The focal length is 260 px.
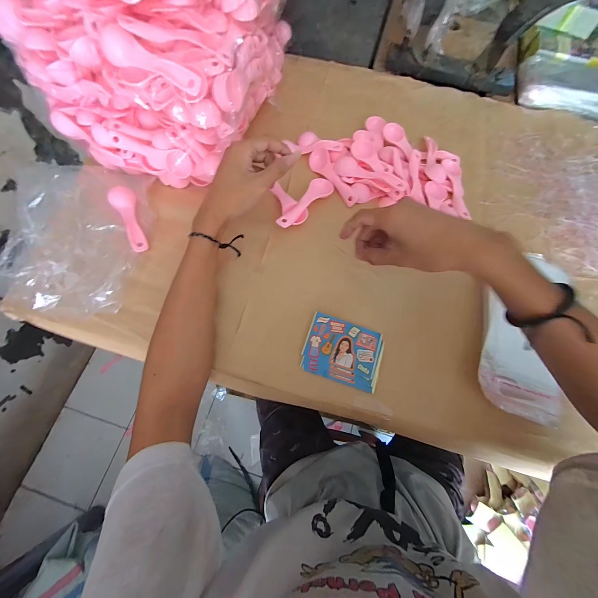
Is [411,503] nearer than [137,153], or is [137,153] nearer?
[137,153]

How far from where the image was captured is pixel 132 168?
1.295 ft

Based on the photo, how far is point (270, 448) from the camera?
0.536m

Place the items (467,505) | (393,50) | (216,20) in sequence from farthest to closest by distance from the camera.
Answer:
(467,505)
(393,50)
(216,20)

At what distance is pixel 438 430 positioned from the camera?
0.336 m

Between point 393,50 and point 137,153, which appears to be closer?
point 137,153

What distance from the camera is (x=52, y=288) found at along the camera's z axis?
0.339 m

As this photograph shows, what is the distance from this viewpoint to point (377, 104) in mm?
478

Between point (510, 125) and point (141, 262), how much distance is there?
2.178 feet

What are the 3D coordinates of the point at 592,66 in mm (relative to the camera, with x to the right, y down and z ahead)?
(545, -432, 489)

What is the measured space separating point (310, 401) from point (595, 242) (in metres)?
0.467

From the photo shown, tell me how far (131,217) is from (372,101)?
18.07 inches

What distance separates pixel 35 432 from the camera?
41.97 inches

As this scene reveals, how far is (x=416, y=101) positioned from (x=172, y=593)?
2.364ft

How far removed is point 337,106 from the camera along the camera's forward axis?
476 mm

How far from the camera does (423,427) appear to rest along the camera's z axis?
34.1 cm

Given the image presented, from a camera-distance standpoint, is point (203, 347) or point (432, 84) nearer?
point (203, 347)

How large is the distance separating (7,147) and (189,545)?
1066 mm

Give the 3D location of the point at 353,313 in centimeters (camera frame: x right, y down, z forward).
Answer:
(7.9, 2.0, 38.2)

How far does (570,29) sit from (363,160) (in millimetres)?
519

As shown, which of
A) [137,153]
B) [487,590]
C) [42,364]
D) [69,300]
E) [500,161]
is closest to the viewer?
[487,590]

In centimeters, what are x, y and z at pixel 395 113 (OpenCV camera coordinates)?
(17.4, -33.5, 47.5)

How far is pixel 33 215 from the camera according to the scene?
0.367 meters
